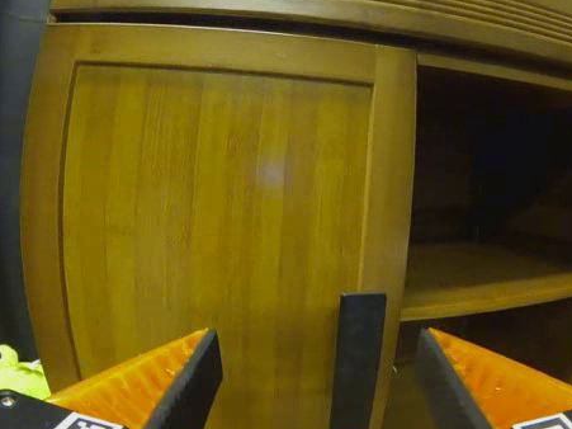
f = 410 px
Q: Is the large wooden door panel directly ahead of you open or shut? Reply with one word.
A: Shut
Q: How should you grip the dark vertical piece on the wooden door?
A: Close one finger on each side of it.
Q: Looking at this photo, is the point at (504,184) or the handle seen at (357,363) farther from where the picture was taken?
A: The point at (504,184).
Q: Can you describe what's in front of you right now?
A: A brown wooden cabinet with a framed panel door fills most of the view, and open shelving is visible on its right side. A dark upright bar stands at the door's lower right, between my two orange-and-black gripper fingers. Something bright yellow-green shows at the lower left edge.
